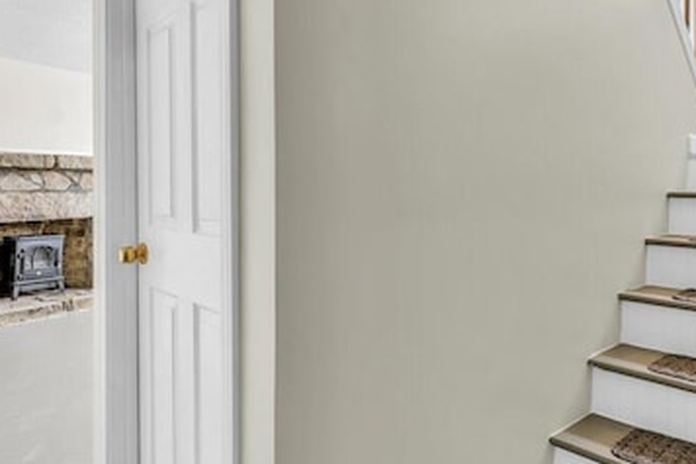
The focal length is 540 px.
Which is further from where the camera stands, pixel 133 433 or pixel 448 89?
pixel 133 433

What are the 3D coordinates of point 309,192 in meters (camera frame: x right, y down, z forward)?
(-0.06, -0.07, 0.99)

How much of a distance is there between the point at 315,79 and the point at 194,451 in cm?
95

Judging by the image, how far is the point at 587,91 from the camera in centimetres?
158

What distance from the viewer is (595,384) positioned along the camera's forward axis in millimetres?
1633

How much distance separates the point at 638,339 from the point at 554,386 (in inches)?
17.8

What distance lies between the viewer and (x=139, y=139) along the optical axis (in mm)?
1621

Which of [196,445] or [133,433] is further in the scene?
[133,433]

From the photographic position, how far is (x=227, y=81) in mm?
1027

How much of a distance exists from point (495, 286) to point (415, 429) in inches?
15.2

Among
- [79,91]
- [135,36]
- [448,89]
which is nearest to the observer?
[448,89]

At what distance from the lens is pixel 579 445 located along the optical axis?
57.7 inches

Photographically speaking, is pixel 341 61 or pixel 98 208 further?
pixel 98 208

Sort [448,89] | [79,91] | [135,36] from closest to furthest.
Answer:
1. [448,89]
2. [135,36]
3. [79,91]

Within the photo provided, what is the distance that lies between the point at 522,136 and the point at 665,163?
105cm

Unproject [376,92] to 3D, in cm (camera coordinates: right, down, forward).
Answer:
(6, -28, 106)

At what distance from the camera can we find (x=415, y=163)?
1.14 metres

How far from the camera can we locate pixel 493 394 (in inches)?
53.0

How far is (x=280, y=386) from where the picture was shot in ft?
3.28

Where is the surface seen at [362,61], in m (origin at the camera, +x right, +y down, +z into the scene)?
(0.03, -0.33, 1.04)

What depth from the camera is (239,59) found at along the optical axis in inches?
40.4

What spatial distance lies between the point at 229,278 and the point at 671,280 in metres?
1.59

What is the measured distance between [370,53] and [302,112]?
20 cm
